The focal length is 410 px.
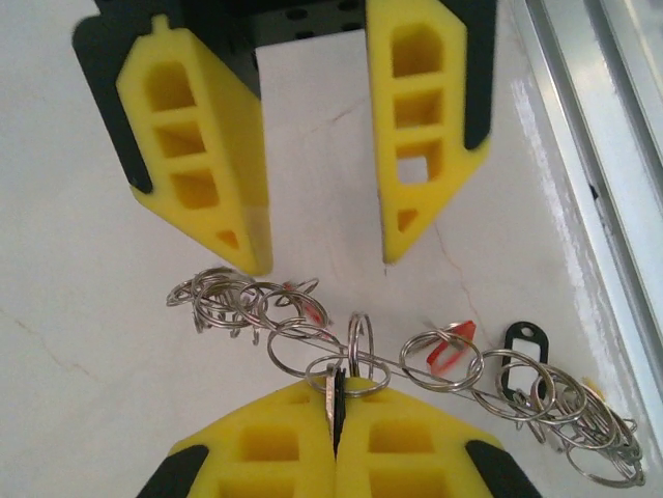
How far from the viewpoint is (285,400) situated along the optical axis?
7.9 centimetres

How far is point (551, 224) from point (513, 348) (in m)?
0.07

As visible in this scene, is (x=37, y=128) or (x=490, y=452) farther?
(x=37, y=128)

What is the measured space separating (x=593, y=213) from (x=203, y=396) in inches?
10.35

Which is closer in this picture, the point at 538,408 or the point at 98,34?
the point at 98,34

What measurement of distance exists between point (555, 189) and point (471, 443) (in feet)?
0.69

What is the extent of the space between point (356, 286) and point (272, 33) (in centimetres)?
15.7

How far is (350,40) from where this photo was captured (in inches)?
10.79

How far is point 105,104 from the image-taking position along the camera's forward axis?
0.300 feet

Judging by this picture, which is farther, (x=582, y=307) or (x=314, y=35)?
(x=582, y=307)

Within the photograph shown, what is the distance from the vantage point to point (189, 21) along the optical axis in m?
0.09

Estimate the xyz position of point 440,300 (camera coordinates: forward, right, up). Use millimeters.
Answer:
(240, 64, -31)

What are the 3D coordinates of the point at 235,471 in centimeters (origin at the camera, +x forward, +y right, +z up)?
(5.8, -1.4, -3.2)

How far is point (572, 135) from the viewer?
23.5 cm

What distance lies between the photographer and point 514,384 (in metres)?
0.22

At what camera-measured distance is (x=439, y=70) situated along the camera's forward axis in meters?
0.09

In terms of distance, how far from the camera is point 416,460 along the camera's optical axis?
2.33 inches

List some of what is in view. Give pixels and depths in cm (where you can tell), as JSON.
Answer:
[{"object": "small silvery key", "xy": [334, 386], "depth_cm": 8.3}, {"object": "keyring", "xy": [407, 364]}, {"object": "red tag", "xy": [452, 348], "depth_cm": 23.5}, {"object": "black tag", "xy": [519, 342], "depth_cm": 22.4}, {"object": "aluminium rail", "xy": [591, 156], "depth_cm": 23.1}]
